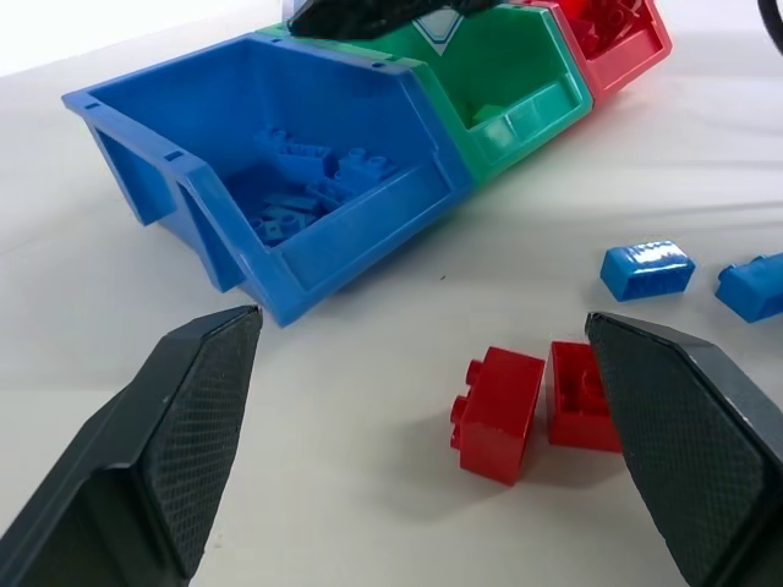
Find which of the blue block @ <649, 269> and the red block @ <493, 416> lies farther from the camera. The blue block is further.
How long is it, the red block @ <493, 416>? It comes to about 4.3 cm.
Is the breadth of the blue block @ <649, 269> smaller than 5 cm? yes
